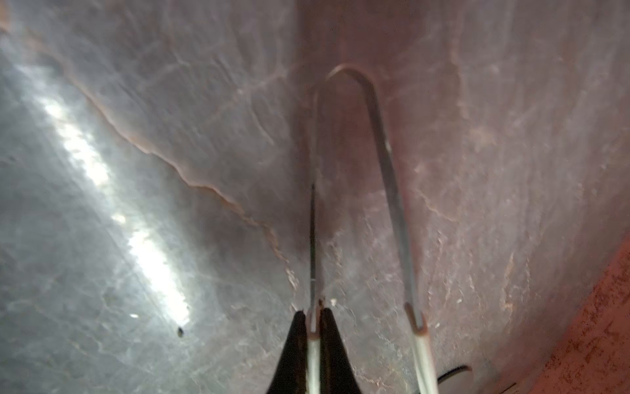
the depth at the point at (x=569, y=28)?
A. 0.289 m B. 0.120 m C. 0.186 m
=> B. 0.120 m
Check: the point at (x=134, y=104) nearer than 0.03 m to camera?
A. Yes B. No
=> B. No
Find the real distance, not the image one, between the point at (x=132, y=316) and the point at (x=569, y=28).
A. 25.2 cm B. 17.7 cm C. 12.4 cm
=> A. 25.2 cm
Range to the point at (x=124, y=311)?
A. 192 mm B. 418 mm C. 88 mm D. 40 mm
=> C. 88 mm
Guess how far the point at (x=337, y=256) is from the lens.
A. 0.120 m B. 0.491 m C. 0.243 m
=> A. 0.120 m
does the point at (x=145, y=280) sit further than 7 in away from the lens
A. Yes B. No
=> B. No
